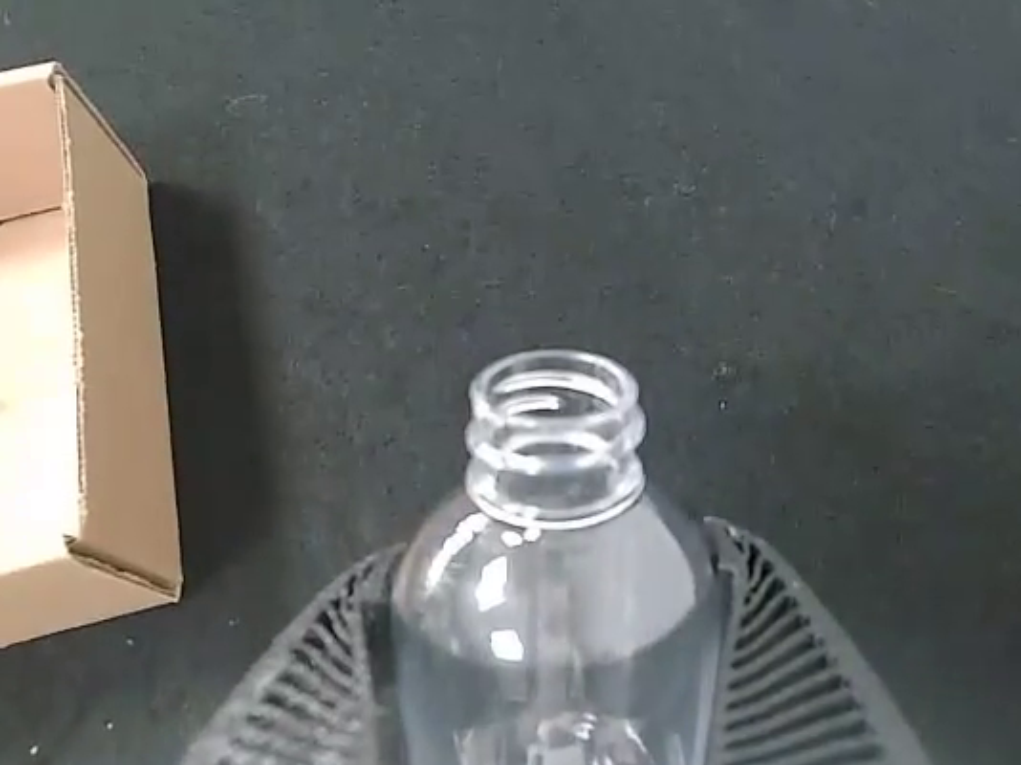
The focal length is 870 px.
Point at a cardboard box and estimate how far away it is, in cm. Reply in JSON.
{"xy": [86, 479], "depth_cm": 20.6}
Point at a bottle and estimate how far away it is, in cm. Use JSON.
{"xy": [559, 620], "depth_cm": 10.7}
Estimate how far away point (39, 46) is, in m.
0.326
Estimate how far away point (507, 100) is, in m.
0.292
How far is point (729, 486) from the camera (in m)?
0.235
